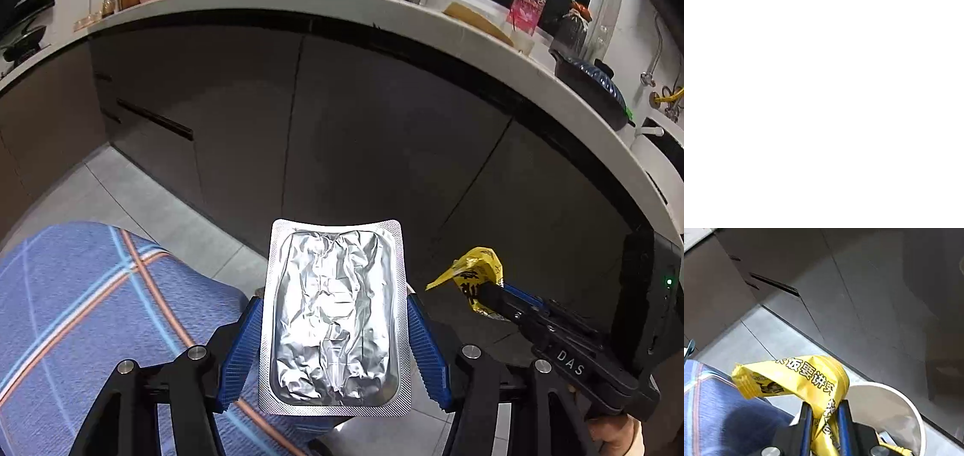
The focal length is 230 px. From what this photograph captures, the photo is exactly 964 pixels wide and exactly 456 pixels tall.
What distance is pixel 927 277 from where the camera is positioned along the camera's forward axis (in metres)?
0.29

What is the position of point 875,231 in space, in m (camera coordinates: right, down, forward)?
(0.074, -0.159, 0.305)

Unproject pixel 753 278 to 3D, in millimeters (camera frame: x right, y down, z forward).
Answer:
(-408, -370, 1285)

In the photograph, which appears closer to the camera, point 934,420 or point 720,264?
point 934,420

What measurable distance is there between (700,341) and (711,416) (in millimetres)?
1597

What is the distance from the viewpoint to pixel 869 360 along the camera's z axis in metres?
0.70

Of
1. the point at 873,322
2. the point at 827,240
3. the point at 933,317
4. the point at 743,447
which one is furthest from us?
the point at 873,322

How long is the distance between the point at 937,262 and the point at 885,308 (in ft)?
0.59

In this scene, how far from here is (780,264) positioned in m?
0.75

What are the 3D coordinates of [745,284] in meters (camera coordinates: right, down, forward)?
(-0.591, -0.434, 1.668)

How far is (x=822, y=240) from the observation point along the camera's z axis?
436mm

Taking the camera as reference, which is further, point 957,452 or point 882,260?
point 957,452

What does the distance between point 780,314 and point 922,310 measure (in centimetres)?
110.2

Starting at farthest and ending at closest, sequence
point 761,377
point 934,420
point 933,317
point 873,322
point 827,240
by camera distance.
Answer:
point 934,420 > point 873,322 > point 827,240 > point 933,317 > point 761,377

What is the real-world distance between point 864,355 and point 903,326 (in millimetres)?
294

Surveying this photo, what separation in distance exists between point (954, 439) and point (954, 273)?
52.4 centimetres

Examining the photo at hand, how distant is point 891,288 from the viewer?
0.37 m

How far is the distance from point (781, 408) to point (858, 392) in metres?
0.74

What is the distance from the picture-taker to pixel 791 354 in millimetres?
1220

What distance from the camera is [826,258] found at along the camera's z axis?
47.8cm

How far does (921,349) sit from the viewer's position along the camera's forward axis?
41.8 cm

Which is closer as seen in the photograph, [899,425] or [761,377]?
[761,377]

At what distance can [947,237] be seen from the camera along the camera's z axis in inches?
8.56
